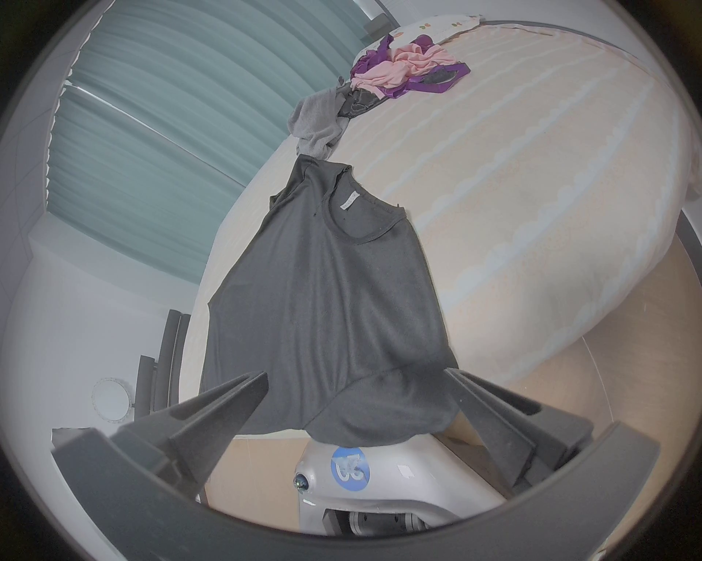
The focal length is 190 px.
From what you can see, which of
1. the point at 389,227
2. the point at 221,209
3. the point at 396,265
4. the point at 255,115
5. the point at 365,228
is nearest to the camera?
the point at 396,265

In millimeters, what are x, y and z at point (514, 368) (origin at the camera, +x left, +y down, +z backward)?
(-112, 61, -98)

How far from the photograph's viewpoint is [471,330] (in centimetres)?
11.7

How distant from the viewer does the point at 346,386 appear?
0.158m

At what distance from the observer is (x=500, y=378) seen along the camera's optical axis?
0.102 metres

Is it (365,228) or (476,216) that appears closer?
(476,216)

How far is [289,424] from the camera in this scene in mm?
199

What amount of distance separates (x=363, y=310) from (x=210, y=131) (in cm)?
185.2

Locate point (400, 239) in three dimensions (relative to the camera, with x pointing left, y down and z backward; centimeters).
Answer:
(-4.9, -4.0, -18.0)

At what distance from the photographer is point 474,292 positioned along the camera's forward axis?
0.124 m

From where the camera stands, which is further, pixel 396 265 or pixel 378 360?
pixel 396 265

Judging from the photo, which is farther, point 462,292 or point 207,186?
point 207,186

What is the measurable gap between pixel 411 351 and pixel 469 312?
51mm

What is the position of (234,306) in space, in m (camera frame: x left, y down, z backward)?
(0.279, 0.062, -0.410)

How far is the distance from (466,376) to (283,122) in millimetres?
1798

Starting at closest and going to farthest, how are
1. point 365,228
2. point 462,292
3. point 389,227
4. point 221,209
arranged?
point 462,292 → point 389,227 → point 365,228 → point 221,209

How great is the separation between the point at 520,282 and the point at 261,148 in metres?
1.816

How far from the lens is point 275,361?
0.808 feet

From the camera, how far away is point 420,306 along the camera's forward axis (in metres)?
0.144

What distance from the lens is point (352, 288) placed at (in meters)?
0.196

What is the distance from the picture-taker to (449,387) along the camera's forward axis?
83mm

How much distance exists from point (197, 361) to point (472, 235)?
807mm

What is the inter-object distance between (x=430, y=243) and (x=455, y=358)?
0.098m
